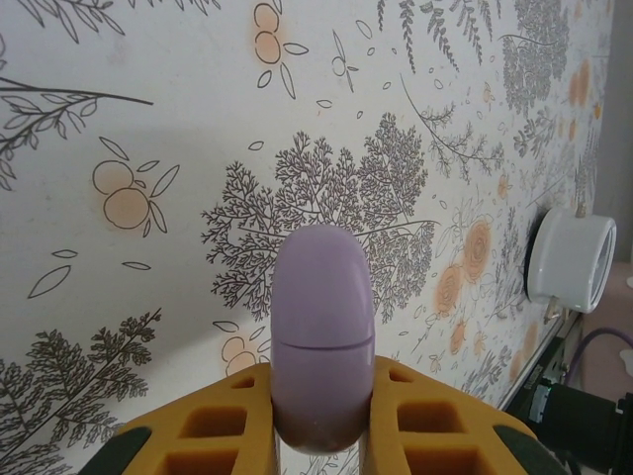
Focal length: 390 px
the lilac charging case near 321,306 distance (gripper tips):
3 centimeters
